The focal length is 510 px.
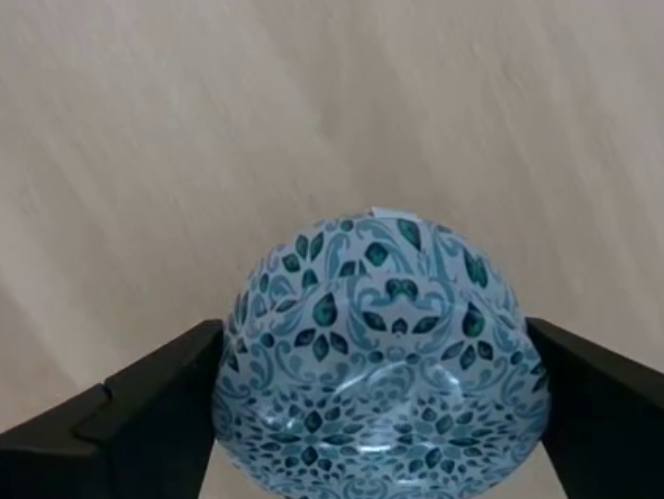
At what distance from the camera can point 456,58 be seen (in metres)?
0.13

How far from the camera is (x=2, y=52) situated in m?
0.25

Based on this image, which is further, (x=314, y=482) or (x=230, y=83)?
(x=230, y=83)

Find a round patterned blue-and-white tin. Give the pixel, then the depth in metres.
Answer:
(377,363), 0.081 metres

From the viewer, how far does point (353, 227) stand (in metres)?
0.09

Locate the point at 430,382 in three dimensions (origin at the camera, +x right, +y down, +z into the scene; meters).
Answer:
(0.016, 0.022, 0.082)

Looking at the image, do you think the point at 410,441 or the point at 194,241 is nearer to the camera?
the point at 410,441

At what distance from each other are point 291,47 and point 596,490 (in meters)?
0.11

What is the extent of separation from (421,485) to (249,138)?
8.6 cm

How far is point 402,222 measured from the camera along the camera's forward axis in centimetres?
8.8

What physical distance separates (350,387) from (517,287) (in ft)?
0.23

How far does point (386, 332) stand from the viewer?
79 mm

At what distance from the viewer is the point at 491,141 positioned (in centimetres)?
13.0

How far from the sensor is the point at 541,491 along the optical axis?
15.0 centimetres

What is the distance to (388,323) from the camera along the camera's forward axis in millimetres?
79

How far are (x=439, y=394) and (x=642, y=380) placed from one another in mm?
30

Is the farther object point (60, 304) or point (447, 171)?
point (60, 304)

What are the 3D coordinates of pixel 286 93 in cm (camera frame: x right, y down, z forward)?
(-1.1, -3.8, 12.4)
